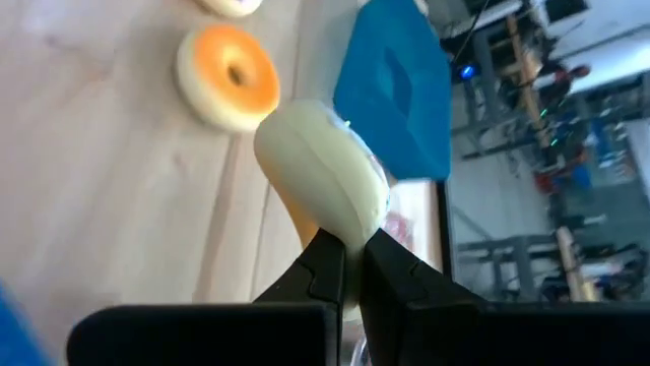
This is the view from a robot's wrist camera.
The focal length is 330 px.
1. Tell me how far into the scene the spot at (71, 150) sits, measured from the camera. (Unit: m) Roughly is fine. Answer in a sentence.
The z-distance from the camera to the spot at (71, 150) is 0.18 m.
2. What is the true 3D distance from the spot at (105, 46) to the spot at (290, 247) (m)? Roughly is fine. Answer in a sentence.
The distance from the spot at (105, 46) to the spot at (290, 247) is 0.19 m.
3. The spot at (409, 25) is less than 0.27 m from camera, true? (yes/no)
no
4. distance camera the spot at (190, 267)
(Unit: m) Roughly is fine. Answer in a sentence.
The z-distance from the camera to the spot at (190, 267) is 0.21 m.
5. how far is the spot at (409, 25) from the spot at (71, 150) in real life
(Unit: m) Roughly is fine. Answer in a sentence.
The vector from the spot at (71, 150) to the spot at (409, 25) has a length of 0.49 m.
6. Estimate how far from the lens the spot at (290, 247) is. (Unit: m) Roughly is fine. Answer in a sentence.
The z-distance from the camera to the spot at (290, 247) is 0.28 m.
7. Taking depth into account, what's the distance between the spot at (543, 99) and the spot at (190, 267) (m)? Roughly is fine. Answer in a sentence.
From the spot at (543, 99) to the spot at (190, 267) it is 3.77 m.
